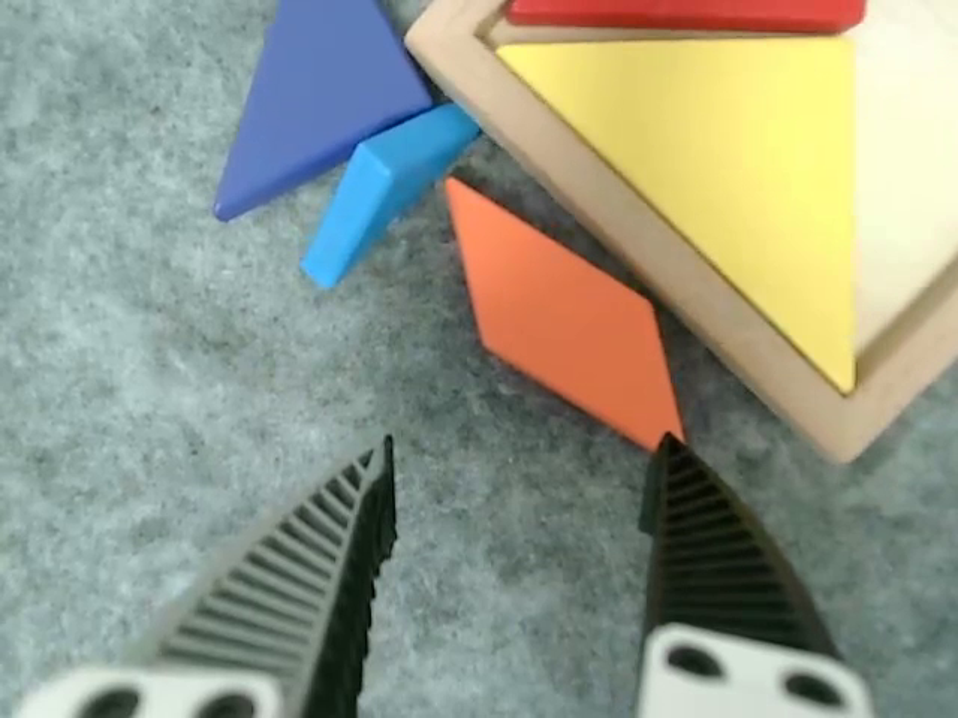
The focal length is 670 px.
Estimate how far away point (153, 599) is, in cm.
15.1
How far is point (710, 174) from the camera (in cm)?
13.0
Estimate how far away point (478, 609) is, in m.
0.146
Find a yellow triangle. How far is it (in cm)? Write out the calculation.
Position in the image: (729, 133)
Edge pixels: (673, 221), (848, 42)
Apparent span = sqrt((848 - 673)^2 + (221 - 42)^2) = 250 px
Real span ≈ 4.9 cm
Distance from the camera = focal length * real span / apparent span = 670 * 4.9 / 250 = 13.1 cm
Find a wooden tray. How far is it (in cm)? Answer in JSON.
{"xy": [906, 283], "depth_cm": 13.4}
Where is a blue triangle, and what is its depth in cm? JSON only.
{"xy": [337, 81], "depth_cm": 13.4}
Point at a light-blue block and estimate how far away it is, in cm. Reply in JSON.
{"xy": [397, 163], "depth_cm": 11.9}
